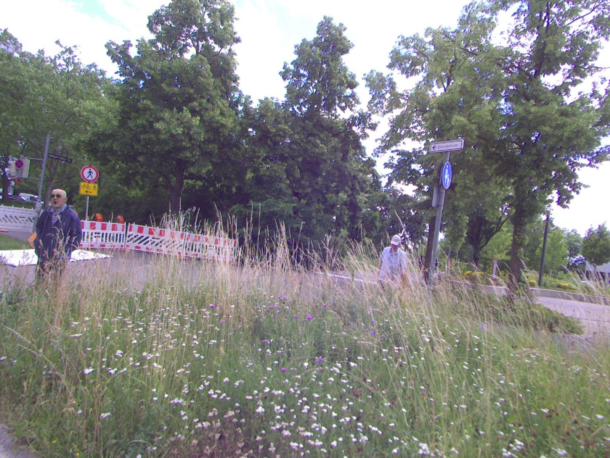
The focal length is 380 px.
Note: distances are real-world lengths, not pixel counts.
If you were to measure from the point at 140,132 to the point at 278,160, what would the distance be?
5.77 m

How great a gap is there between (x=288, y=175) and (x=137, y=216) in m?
7.47

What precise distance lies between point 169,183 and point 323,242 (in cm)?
793

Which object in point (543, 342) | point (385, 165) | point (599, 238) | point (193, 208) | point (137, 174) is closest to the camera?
point (543, 342)

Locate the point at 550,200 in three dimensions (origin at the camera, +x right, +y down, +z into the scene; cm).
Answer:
(715, -79, 1055)

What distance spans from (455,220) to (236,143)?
1042cm

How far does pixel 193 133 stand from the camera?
15.0m

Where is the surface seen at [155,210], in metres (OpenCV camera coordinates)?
(-7.08, -0.81, 18.37)

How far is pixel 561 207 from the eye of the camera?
1192cm

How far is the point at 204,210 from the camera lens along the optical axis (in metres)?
21.8

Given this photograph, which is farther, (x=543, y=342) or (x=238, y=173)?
(x=238, y=173)

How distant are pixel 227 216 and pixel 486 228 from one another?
18.7 metres

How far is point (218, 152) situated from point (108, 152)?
4.46 metres

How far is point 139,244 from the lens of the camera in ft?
56.2

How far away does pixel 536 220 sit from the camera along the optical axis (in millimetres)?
10746

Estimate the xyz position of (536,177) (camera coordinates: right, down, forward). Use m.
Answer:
(7.49, -1.61, 11.80)

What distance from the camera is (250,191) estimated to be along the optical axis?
17.0 meters

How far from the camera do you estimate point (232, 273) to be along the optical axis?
422 centimetres

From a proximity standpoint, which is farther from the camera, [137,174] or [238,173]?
[137,174]

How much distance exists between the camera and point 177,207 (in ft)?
60.2

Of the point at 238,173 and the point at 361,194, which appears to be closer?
the point at 238,173

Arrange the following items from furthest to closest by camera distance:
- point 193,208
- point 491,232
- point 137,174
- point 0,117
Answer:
1. point 0,117
2. point 491,232
3. point 137,174
4. point 193,208

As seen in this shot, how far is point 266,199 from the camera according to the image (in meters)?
17.5
